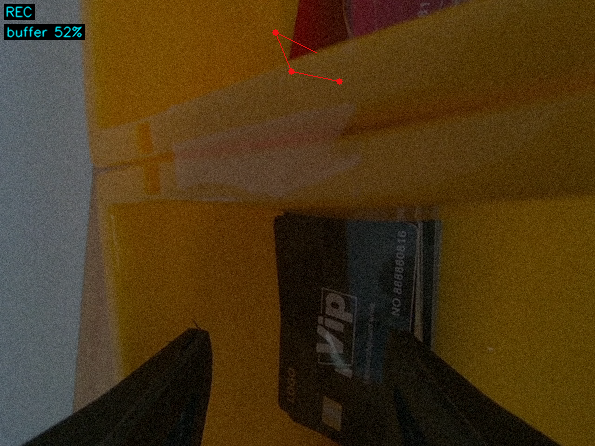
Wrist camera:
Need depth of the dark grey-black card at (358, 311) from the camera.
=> 0.123 m.
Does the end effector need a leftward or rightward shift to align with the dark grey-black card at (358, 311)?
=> Right.
